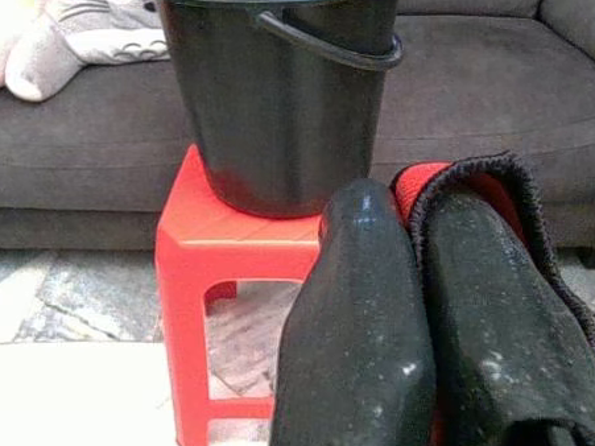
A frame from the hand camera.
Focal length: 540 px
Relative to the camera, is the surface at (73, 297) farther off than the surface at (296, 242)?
yes
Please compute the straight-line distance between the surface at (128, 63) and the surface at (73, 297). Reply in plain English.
Estimated: 50.4 centimetres.
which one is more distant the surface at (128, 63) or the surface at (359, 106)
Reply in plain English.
The farther one is the surface at (128, 63).
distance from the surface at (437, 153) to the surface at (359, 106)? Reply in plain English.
It's about 36.1 centimetres.
